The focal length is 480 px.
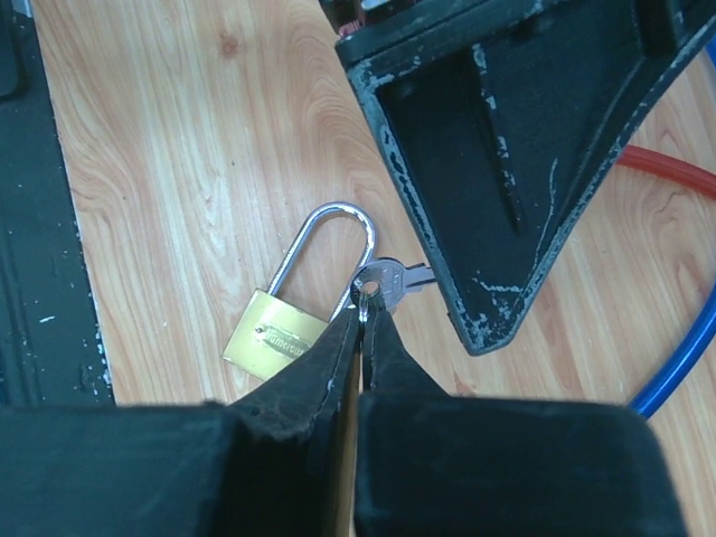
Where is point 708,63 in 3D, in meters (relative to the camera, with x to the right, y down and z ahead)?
(0.231, -0.135, 0.303)

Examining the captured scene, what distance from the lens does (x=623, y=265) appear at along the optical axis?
0.960ft

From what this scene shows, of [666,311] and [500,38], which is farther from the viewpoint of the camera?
[666,311]

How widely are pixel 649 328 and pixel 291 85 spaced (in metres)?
0.271

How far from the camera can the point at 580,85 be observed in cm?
10.1

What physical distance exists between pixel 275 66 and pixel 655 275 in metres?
0.273

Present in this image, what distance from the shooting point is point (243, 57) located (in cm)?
30.6

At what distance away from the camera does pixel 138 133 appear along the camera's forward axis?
11.90 inches

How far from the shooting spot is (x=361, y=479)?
0.031m

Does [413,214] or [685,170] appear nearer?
[413,214]

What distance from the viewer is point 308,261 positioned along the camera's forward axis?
0.295 m

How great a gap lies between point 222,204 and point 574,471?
11.41 inches

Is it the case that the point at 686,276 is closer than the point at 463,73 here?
No

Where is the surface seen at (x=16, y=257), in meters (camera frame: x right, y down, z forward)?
(-0.206, -0.006, 0.296)

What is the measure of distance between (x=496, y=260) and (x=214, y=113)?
0.242 metres

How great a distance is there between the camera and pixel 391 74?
88 mm

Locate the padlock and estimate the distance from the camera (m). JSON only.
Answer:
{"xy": [270, 333], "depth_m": 0.275}

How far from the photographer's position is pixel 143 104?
0.997ft

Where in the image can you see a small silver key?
(394, 279)
